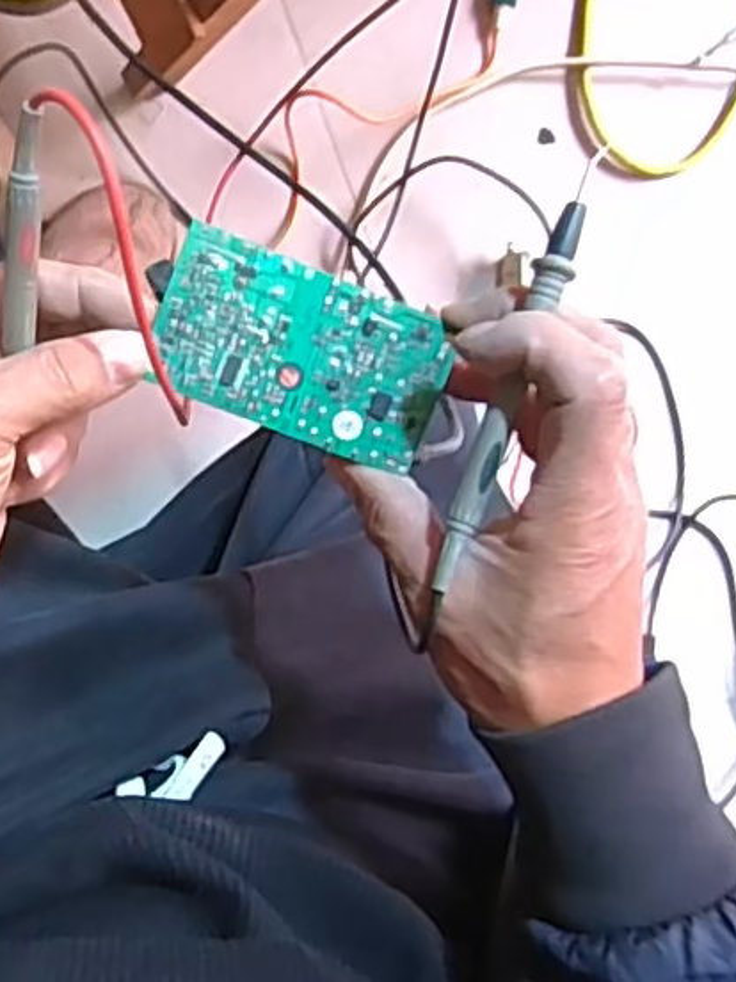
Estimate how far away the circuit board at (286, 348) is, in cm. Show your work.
Edges: (154, 285), (440, 400)
Physical span ≈ 10.5 cm
Span in pixels = √((440 - 154)² + (400 - 285)²) = 308 px
Focal length ≈ 1010 px
Distance from the camera = focal length · physical span / span in pixels = 1010 · 10.5 / 308 = 34.4 cm
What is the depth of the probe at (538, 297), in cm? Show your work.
Edges: (592, 156), (440, 597)
Physical span ≈ 14.6 cm
Span in pixels = √((592 - 440)² + (597 - 156)²) = 466 px
Distance from the camera = focal length · physical span / span in pixels = 1010 · 14.6 / 466 = 31.6 cm
